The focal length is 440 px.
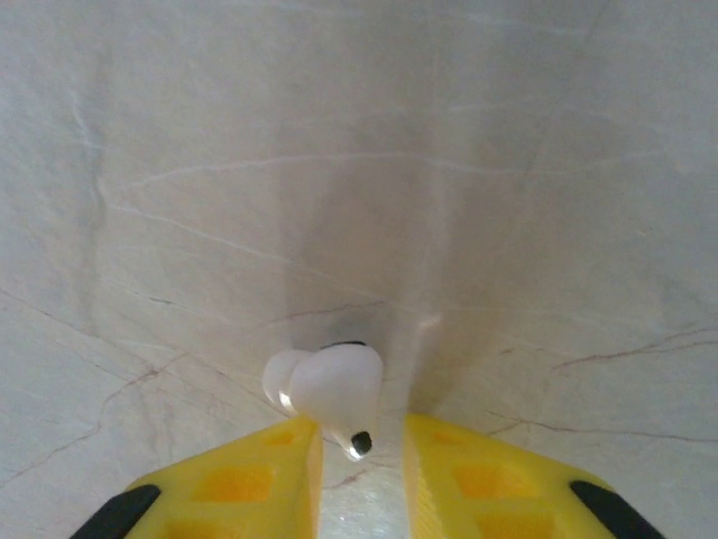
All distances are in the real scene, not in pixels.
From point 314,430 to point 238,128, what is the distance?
0.055m

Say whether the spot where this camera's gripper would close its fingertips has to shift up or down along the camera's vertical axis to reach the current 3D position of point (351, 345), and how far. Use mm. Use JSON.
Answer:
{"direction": "up", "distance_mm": 21}

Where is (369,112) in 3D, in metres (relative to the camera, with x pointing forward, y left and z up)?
(0.062, -0.002, 0.022)

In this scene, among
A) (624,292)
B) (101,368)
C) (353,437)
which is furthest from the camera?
(101,368)

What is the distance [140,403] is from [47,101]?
74mm

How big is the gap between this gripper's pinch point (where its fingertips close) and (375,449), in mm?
9

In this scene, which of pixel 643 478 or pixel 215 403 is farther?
pixel 215 403

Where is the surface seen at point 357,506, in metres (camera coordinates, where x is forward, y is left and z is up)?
(0.112, -0.001, -0.060)

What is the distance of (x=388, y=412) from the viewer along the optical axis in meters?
0.092

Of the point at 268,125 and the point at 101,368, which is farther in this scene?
the point at 101,368

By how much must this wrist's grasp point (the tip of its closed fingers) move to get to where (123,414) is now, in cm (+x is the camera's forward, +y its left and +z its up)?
(2.5, 6.3, -0.4)

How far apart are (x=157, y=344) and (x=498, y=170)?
3.18 inches

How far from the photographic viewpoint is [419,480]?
0.071 metres

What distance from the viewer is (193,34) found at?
63mm

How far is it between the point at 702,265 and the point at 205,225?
0.256ft

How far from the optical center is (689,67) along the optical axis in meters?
0.051

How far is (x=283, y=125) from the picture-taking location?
0.066 metres

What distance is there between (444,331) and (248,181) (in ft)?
0.139

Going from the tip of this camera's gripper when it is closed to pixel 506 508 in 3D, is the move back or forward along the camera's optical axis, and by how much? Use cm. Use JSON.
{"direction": "back", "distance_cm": 3.6}

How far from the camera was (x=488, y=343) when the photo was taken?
77mm

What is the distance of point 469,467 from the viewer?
7.0 cm

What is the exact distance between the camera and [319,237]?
75mm

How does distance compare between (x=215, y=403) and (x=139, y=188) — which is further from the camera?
(x=215, y=403)

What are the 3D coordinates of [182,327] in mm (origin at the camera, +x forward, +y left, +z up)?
(94, 37, -12)

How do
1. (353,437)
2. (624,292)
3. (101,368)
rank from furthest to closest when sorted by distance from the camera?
(101,368)
(353,437)
(624,292)

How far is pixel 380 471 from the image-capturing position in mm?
102
